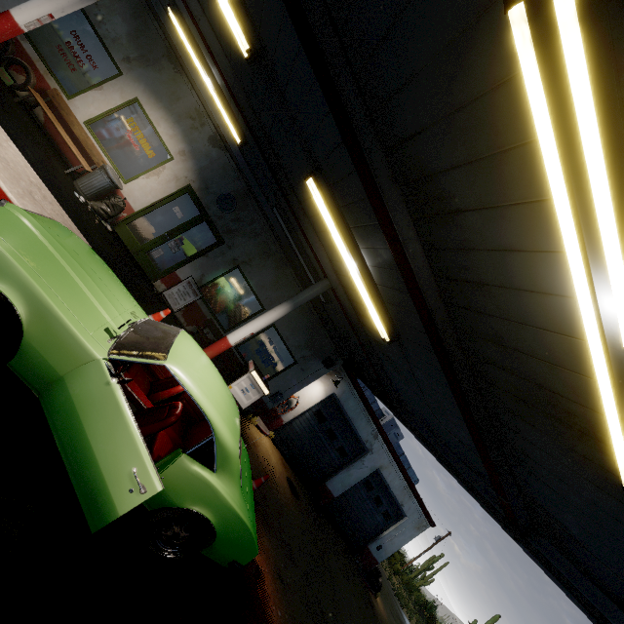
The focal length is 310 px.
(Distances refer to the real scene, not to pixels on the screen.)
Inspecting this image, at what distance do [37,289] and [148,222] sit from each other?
7.31 metres

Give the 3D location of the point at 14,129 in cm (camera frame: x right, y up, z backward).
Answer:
(-630, 387, -660)

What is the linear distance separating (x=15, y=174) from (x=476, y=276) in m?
7.11

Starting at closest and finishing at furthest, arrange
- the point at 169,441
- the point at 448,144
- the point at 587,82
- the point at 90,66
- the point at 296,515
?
the point at 587,82 < the point at 448,144 < the point at 169,441 < the point at 90,66 < the point at 296,515

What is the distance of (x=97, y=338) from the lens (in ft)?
10.5

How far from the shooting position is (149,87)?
28.0ft

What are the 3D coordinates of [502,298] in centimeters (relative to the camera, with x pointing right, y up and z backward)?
(154, 11, -253)

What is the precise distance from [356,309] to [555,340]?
4.78 meters

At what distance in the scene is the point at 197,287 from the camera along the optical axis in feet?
32.5

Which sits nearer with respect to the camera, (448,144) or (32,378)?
(448,144)

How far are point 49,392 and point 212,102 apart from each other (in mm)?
8871

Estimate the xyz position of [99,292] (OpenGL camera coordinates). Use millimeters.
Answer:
(-2554, 229, -3758)

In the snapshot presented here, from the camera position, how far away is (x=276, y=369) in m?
11.2

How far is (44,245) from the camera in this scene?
335 centimetres

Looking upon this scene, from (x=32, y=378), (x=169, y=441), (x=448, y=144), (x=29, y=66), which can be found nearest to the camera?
(x=448, y=144)

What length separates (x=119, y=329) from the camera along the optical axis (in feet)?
12.3

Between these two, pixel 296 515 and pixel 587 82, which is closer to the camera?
pixel 587 82

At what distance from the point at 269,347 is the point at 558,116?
33.3 feet

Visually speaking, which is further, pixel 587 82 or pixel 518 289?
pixel 518 289

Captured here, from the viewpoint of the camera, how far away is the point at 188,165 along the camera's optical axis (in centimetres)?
916

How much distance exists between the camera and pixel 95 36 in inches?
318

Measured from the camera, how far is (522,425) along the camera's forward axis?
3311mm

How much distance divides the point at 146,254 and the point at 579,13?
10.3 meters
